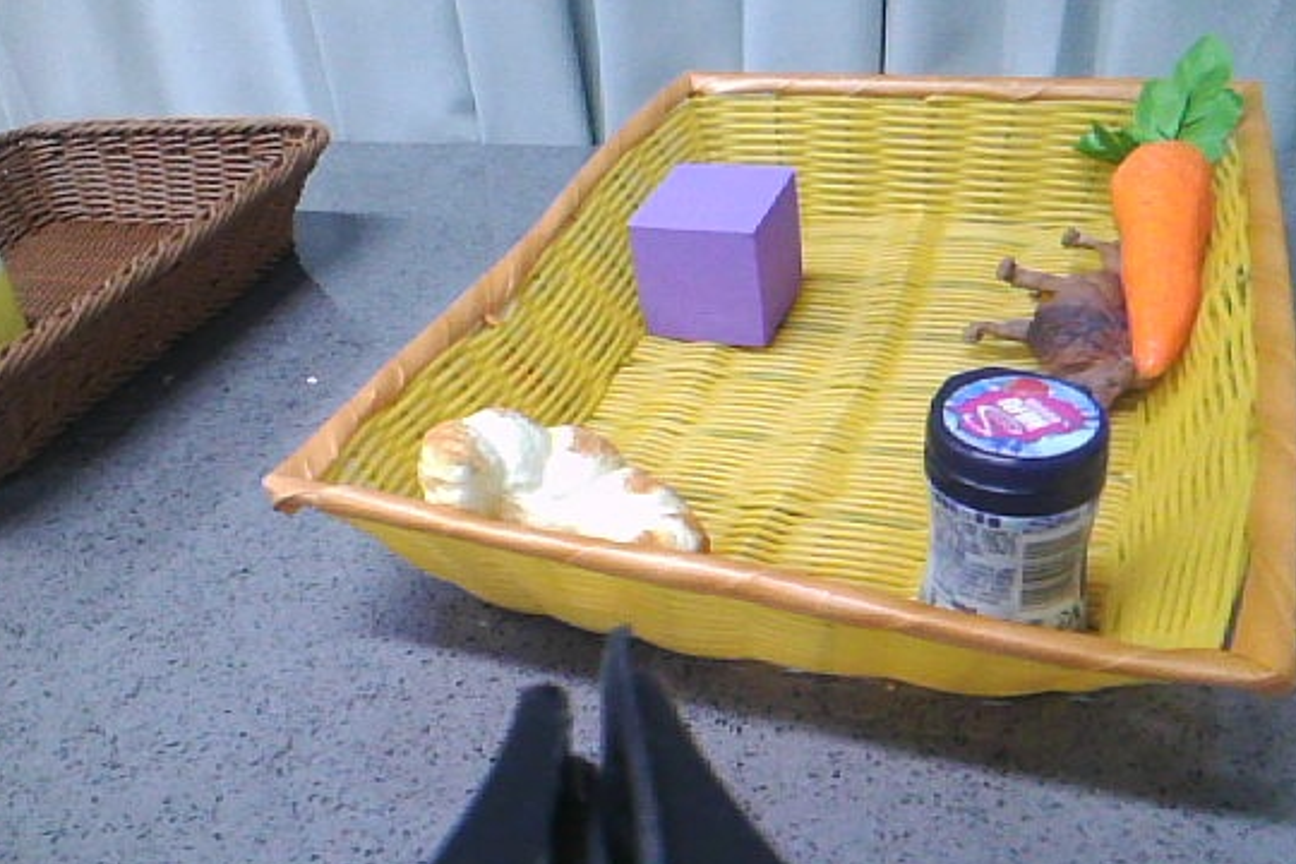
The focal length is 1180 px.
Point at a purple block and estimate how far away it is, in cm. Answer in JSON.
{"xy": [714, 250], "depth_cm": 50.9}
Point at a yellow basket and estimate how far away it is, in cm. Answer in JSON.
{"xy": [507, 550], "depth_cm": 34.6}
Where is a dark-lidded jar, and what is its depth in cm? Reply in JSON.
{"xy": [1014, 498], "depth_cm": 31.9}
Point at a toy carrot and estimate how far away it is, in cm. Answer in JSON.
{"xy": [1162, 236], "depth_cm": 46.9}
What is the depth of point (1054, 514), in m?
0.321
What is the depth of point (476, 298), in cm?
49.2
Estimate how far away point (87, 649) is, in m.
0.420
